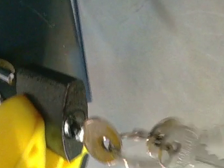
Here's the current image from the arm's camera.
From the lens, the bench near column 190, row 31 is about 137 millimetres away.
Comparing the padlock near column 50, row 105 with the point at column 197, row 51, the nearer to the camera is the padlock near column 50, row 105.
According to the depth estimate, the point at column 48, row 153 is 98 millimetres from the camera.
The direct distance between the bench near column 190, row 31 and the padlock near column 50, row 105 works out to 86 millimetres.
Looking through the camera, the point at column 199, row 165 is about 142 millimetres away.
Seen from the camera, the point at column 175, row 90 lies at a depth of 151 millimetres.
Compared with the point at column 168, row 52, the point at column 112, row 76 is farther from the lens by 55 millimetres.
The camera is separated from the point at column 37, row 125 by 89 millimetres.
